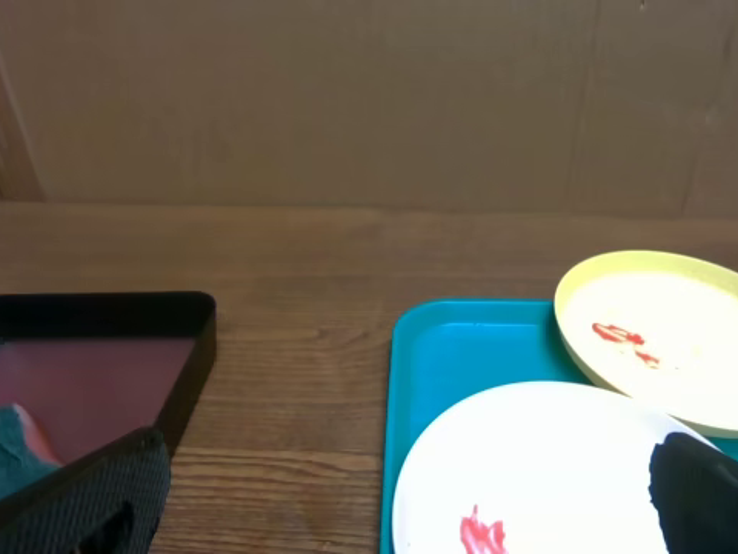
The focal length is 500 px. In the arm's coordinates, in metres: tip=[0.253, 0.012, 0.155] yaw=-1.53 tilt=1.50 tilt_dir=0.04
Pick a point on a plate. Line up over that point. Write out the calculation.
Plate: at (684, 337)
Where the gripper would land: below the image
Offset right in the image ~ 0.211 m
Offset up in the image ~ 0.239 m
Image right, in the arm's axes = (cos(yaw), sin(yaw)) = (cos(-1.53), sin(-1.53)) = (0.041, -0.999)
Image up, in the arm's axes = (-sin(yaw), cos(yaw)) = (0.999, 0.041)
Move = offset right * image right + offset up * image up = 0.211 * (0.041, -0.999) + 0.239 * (0.999, 0.041) = (0.247, -0.201) m
Goal = tip + move = (0.253, 0.012) + (0.247, -0.201) = (0.500, -0.189) m
Distance to move = sqrt(0.247**2 + (-0.201)**2) = 0.318 m
Lined up already (within 0.02 m)? 0.318 >= 0.02, so no
